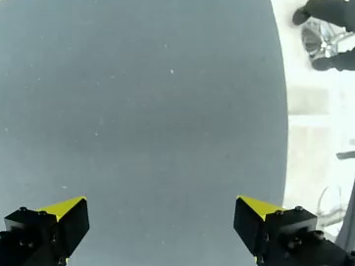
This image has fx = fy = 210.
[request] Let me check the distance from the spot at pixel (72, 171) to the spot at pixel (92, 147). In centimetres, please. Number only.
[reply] 5.9
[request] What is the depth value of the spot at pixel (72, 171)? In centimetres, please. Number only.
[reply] 32.2
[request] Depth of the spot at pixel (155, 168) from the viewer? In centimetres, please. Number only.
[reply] 33.3
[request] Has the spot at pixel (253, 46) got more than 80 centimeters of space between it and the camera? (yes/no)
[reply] no
